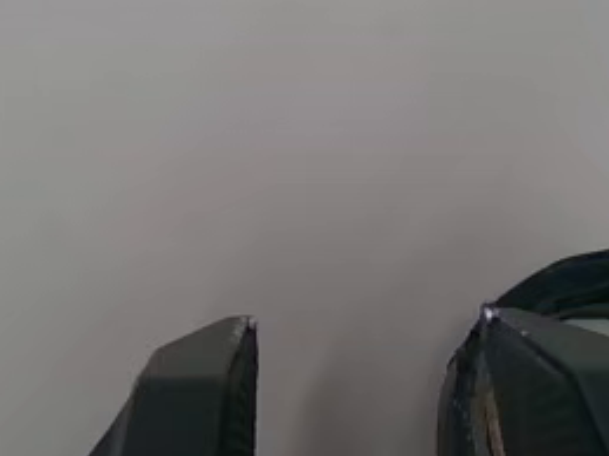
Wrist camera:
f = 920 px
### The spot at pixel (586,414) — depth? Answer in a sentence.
That's 70 mm.

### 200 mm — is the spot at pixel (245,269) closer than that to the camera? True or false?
true

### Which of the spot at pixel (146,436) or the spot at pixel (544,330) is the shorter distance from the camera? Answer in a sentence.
The nearer one is the spot at pixel (146,436).

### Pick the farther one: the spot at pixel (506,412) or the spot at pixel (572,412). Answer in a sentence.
I think the spot at pixel (506,412).

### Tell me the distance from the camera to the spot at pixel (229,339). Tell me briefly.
Roughly 84 mm.

